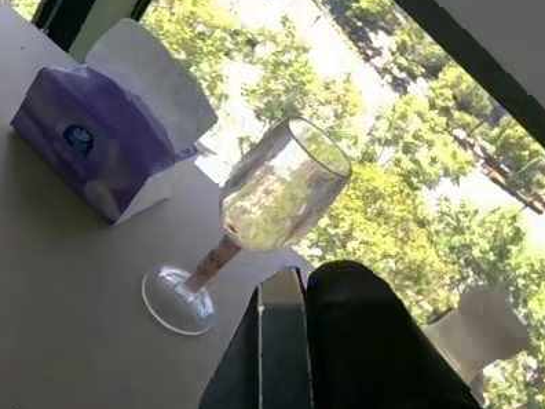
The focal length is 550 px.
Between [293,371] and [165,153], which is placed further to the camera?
[165,153]

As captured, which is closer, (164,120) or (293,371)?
(293,371)

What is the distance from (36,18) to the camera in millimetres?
778

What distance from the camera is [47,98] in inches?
15.94

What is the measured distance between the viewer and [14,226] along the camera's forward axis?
379mm

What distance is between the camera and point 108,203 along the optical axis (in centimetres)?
43.4

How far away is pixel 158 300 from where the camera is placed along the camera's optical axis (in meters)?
0.422

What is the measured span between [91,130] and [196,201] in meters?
0.182

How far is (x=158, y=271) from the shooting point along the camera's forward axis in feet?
1.469

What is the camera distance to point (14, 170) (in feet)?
1.381

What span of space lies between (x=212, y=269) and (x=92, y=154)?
0.131m

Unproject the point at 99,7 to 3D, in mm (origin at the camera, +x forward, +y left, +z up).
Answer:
(769, 242, 275)

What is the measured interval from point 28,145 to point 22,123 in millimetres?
33

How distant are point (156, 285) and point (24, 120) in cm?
16.6

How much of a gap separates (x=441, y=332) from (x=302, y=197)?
14.5 centimetres

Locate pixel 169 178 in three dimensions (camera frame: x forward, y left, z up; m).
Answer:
(0.478, 0.090, 0.023)

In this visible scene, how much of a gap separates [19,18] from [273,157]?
0.418 metres

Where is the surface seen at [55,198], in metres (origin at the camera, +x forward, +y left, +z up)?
(0.430, 0.174, 0.004)

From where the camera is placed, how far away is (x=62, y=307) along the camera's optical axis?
355 millimetres

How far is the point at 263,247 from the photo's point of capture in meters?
0.365
